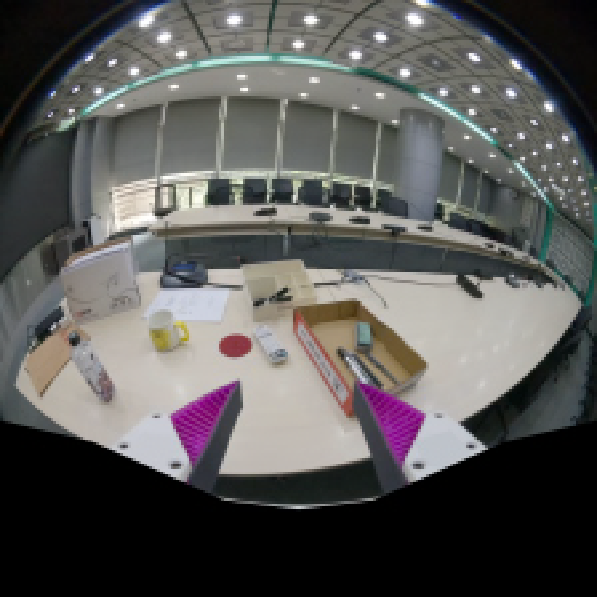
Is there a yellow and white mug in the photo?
Yes, there is.

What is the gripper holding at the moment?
Nothing, it's empty

Is the gap between the camera and the long pale table located at [454, 361] smaller than 0.25 m?
Nope

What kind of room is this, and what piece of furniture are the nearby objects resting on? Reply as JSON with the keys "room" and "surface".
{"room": "conference room", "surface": "table"}

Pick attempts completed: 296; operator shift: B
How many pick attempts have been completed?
296 pick attempts

